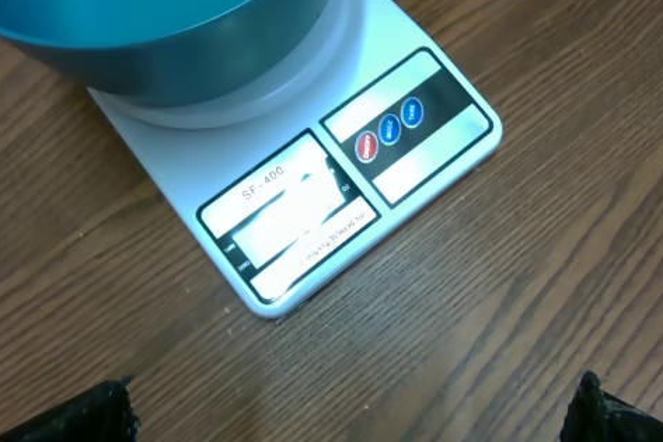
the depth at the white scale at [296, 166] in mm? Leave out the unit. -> 215
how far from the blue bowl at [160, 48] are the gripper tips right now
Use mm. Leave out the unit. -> 124
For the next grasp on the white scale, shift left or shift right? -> left
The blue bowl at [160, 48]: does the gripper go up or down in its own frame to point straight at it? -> up
